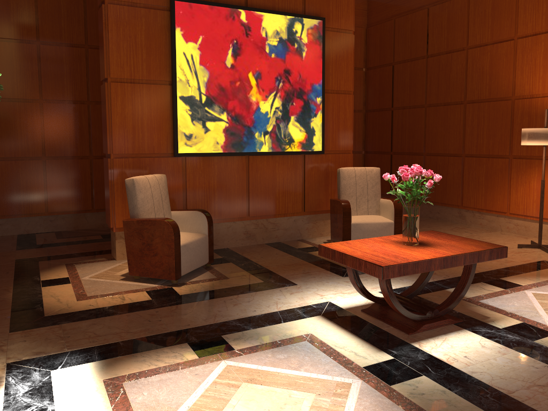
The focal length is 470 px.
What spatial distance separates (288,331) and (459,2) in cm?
607

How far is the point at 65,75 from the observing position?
6.76 meters

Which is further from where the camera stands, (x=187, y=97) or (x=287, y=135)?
(x=287, y=135)

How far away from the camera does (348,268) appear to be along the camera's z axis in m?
3.47

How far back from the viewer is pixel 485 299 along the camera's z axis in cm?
390

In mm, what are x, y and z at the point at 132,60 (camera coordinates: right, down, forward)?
(-1513, -1351, 5070)

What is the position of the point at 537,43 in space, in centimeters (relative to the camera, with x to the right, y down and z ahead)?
(340, -185, 613)

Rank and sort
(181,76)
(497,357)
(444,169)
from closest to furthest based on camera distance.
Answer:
(497,357)
(181,76)
(444,169)

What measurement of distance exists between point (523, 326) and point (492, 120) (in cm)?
417

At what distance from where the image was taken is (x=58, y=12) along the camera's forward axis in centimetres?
665

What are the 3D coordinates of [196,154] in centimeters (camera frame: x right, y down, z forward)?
(-89, -36, 541)

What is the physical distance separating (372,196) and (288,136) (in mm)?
1295

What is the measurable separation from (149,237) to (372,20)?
6624 mm

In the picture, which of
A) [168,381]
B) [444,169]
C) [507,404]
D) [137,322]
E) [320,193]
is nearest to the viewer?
[507,404]

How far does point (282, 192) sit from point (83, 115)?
3.22m

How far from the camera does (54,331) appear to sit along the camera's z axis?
3.27m

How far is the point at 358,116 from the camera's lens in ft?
30.2

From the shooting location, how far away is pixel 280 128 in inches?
232

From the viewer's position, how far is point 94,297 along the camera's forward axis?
3.97m

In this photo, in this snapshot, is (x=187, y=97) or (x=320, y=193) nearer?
(x=187, y=97)

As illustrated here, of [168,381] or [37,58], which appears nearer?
[168,381]

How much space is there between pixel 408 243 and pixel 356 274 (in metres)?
0.45

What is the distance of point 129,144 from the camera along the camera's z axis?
513 cm
